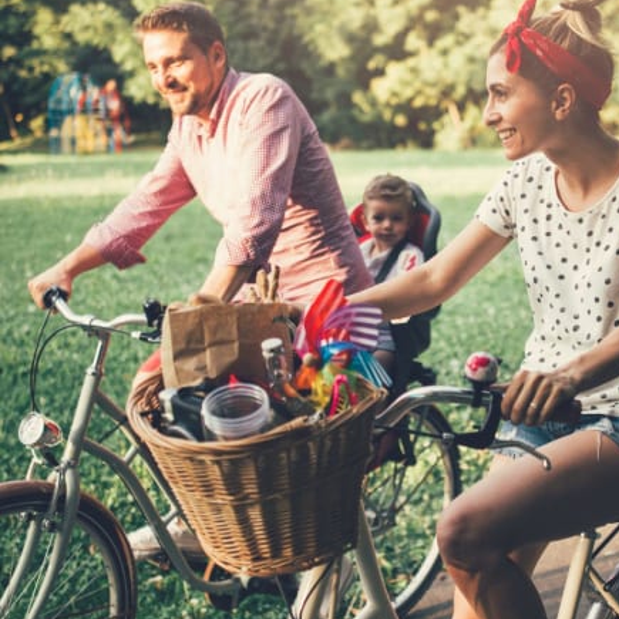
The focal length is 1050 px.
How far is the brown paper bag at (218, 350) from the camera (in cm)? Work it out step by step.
Opposite edges: (159, 348), (292, 344)
Physical size: about 21.7 cm
Size in pixels = sqrt((292 - 159)^2 + (348 - 344)^2) = 133 px
Distance from the camera = focal length * physical size / size in pixels = 1050 * 21.7 / 133 = 171.3 cm
